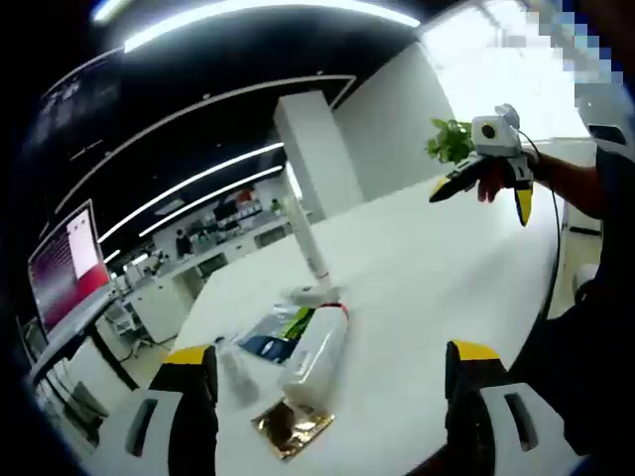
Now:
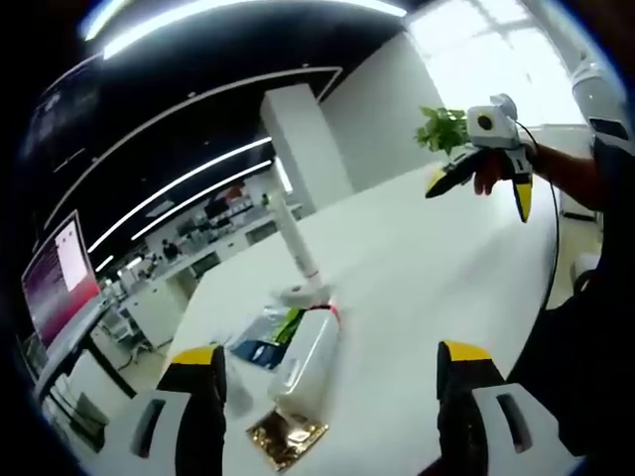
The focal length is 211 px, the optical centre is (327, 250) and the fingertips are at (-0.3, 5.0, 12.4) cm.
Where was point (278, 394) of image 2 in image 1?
[288, 383]
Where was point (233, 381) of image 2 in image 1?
[241, 372]
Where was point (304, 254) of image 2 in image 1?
[316, 256]
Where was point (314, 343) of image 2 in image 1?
[325, 338]
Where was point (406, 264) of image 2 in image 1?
[413, 269]
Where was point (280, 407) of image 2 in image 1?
[287, 397]
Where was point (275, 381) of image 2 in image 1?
[284, 373]
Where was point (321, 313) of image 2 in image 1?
[331, 310]
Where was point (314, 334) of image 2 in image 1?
[325, 330]
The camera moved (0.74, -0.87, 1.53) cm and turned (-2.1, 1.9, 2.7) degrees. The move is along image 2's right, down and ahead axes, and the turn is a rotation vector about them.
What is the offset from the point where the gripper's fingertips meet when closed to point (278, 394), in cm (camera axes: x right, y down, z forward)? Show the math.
Match in image 1: (288, 383)
Lens distortion: too large to triangulate
Estimated depth ≈ 14.5 cm
Right of the camera ≈ -4.2 cm
Down from the camera ≈ 12.2 cm
From the fingertips = (right, down, depth) − fingertips = (-4.2, 12.2, 14.5) − (-0.3, 5.0, 12.4) = (-3.9, 7.2, 2.1) cm
Between the fingers? no
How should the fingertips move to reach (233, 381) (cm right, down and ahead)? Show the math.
Match in image 1: (241, 372)
Lens distortion: too large to triangulate
Estimated depth ≈ 22.0 cm
Right of the camera ≈ -12.5 cm
Down from the camera ≈ 17.4 cm
From the fingertips = (right, down, depth) − fingertips = (-12.5, 17.4, 22.0) − (-0.3, 5.0, 12.4) = (-12.2, 12.4, 9.6) cm
Between the fingers? no
